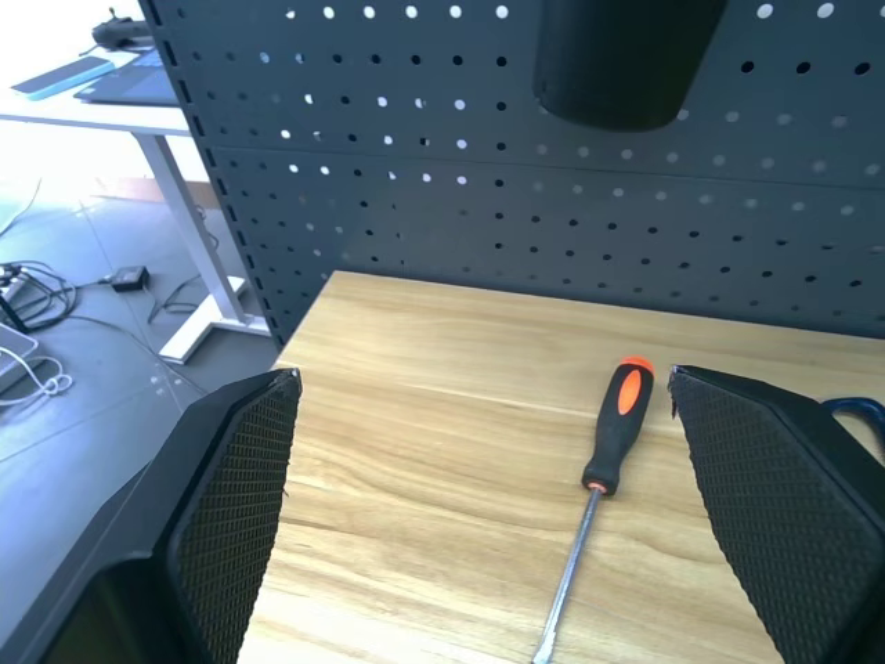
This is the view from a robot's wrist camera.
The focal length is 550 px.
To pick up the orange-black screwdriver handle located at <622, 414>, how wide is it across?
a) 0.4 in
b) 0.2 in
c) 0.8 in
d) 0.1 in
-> c
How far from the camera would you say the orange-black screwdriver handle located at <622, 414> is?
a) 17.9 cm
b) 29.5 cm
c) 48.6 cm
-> b
